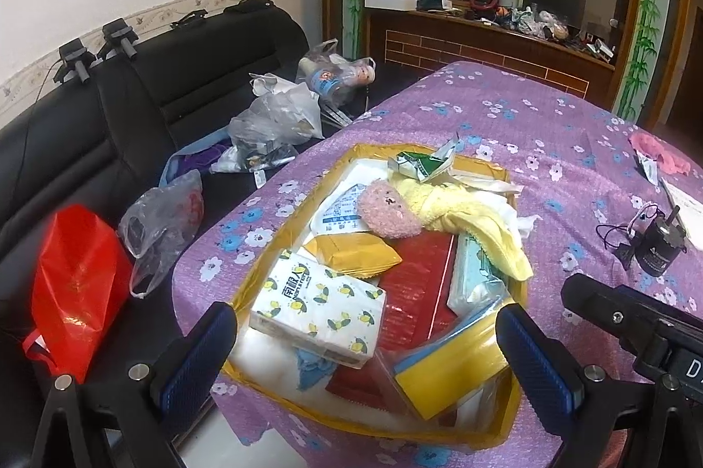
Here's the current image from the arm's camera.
Check whether the width of the lemon-print tissue pack is under 18 cm.
A) No
B) Yes
B) Yes
Report the depth value at the yellow soft toy.
A) 13.6 cm
B) 7.1 cm
C) 26.0 cm
C) 26.0 cm
I want to know how far the lemon-print tissue pack located at [329, 313] is from the yellow soft toy located at [446, 207].
A) 9.1 cm
B) 13.8 cm
C) 21.1 cm
B) 13.8 cm
